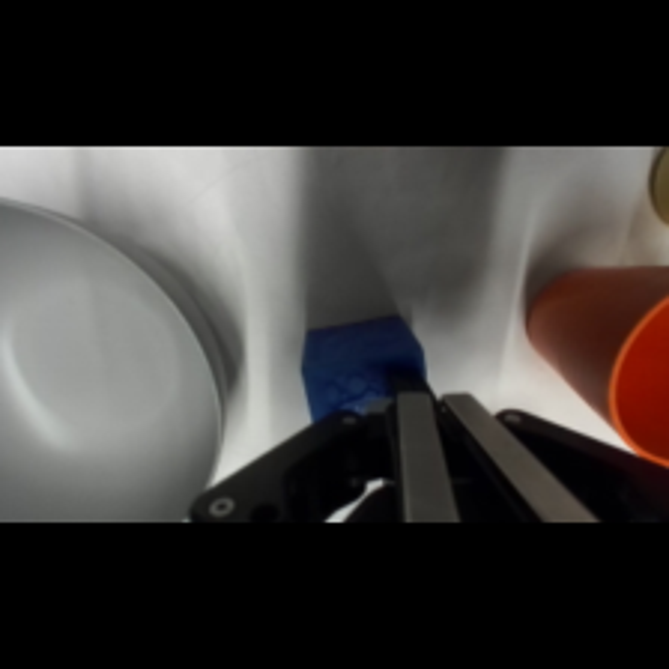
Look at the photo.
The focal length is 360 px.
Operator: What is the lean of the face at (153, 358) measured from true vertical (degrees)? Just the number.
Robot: 89
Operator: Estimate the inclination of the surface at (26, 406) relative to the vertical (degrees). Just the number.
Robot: 65
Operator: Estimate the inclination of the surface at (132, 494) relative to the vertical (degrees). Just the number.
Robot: 28
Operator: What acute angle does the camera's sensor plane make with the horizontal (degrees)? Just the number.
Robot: 16
